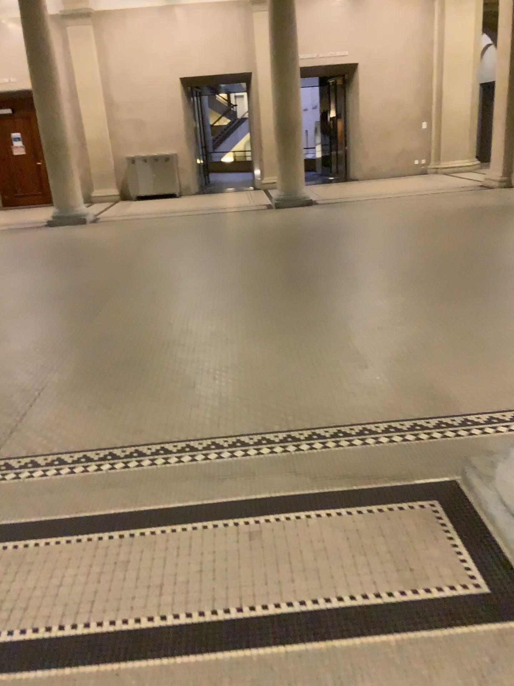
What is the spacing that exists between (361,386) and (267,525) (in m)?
1.27

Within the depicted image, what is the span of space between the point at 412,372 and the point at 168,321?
6.74 feet

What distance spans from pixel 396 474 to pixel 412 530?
1.17 feet

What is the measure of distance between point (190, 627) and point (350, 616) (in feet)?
1.60

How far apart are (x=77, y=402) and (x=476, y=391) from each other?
2.22m

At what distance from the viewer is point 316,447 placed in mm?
2641

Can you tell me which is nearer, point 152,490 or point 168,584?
point 168,584

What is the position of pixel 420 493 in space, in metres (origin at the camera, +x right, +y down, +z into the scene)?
(0.65, 0.62, 2.25)

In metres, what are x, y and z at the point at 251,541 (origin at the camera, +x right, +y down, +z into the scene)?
(-0.02, 0.74, 2.07)

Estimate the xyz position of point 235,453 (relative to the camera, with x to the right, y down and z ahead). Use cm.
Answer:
(-9, 55, 265)

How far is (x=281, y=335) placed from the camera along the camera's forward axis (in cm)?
409

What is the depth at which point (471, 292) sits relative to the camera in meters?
4.62

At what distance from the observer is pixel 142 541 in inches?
83.0

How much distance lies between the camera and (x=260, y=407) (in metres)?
3.06

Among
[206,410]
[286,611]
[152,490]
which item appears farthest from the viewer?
[206,410]

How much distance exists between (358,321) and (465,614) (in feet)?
8.86

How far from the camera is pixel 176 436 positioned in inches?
112

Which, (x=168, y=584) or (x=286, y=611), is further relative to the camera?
(x=168, y=584)

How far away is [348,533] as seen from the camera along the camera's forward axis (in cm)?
207

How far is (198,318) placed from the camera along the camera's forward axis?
457 cm

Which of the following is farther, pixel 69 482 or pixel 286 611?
pixel 69 482

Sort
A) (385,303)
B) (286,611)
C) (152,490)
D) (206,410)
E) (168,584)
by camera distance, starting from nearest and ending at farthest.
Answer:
(286,611) → (168,584) → (152,490) → (206,410) → (385,303)

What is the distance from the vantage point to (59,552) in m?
2.08
